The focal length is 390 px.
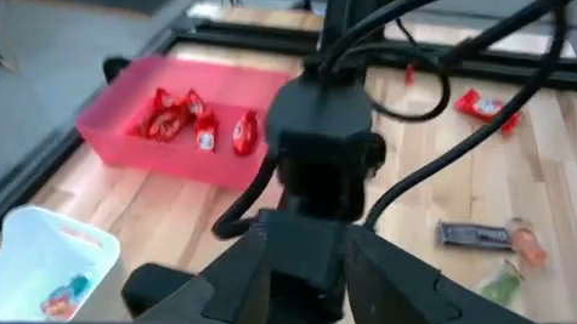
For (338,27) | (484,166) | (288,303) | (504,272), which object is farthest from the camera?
(484,166)

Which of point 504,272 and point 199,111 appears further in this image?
point 199,111

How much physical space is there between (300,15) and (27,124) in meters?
1.77

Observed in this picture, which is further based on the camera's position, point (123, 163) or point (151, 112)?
point (151, 112)

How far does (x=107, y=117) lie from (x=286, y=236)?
0.46 meters

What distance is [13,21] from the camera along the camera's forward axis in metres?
2.80

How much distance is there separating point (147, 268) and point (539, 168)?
0.51 meters

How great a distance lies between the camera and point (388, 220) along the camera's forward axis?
18.36 inches

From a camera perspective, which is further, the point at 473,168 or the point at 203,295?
the point at 473,168

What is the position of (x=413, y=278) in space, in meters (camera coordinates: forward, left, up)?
(0.073, -0.023, -0.022)

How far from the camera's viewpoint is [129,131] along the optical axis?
22.48 inches

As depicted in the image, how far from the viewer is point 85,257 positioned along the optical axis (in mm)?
403

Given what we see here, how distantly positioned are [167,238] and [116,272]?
107 millimetres

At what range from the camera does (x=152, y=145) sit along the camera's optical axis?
0.47m

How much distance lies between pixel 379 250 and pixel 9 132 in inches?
91.25

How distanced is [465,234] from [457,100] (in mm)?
269

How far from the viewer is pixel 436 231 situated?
1.491 feet

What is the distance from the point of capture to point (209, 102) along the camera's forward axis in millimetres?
632

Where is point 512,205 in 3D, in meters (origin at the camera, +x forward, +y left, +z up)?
(0.479, -0.267, -0.053)

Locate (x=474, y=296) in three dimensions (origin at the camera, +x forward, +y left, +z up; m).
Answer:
(0.067, -0.031, -0.023)

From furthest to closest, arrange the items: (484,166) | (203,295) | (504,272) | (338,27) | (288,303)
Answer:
1. (484,166)
2. (504,272)
3. (338,27)
4. (288,303)
5. (203,295)

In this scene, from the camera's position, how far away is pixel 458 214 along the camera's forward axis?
1.546 ft

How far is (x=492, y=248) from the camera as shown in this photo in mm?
434
